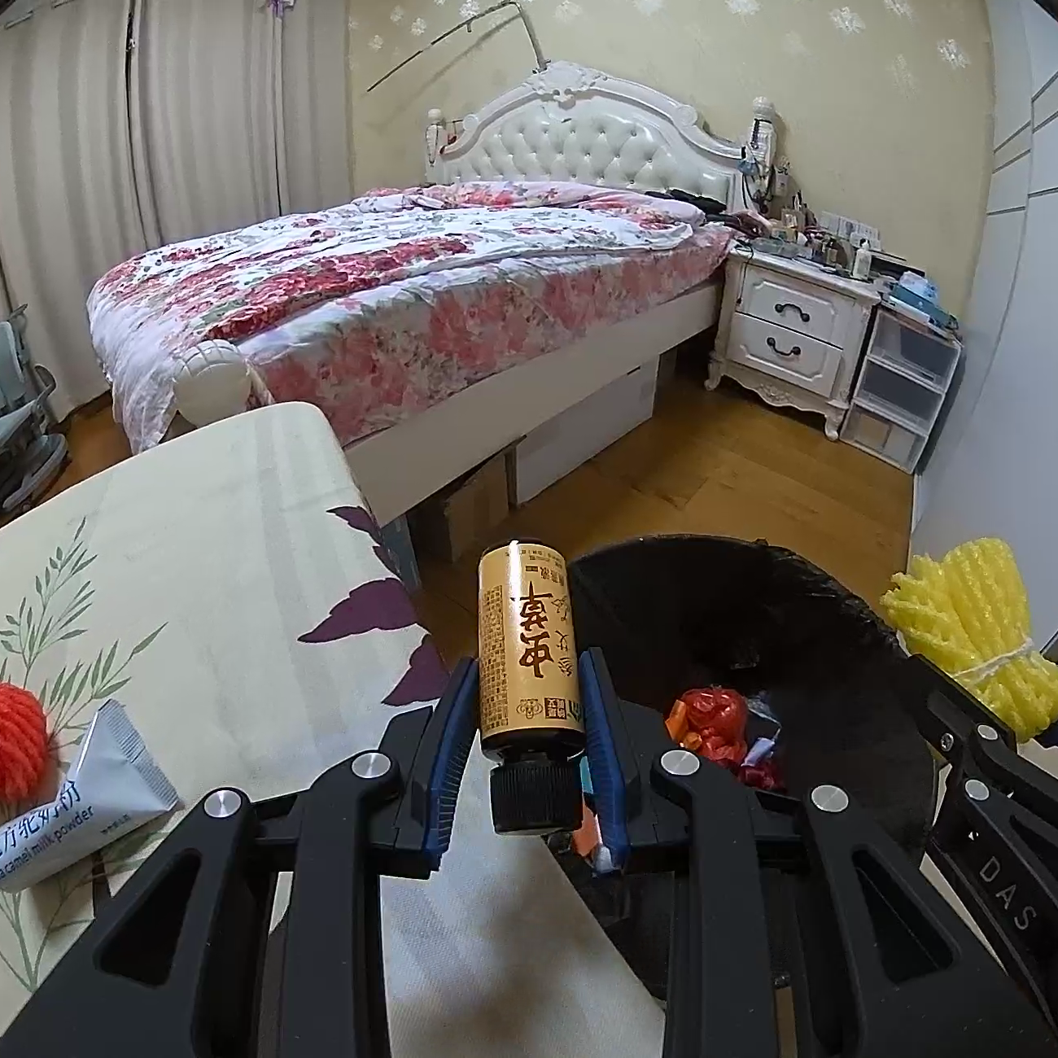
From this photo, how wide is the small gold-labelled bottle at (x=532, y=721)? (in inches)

approx. 0.8 inches

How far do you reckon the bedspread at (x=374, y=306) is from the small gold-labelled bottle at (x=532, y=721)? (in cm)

approx. 65.2 centimetres

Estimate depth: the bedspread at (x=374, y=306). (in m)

approx. 0.600 metres

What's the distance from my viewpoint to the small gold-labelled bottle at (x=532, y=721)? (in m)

approx. 0.099 metres

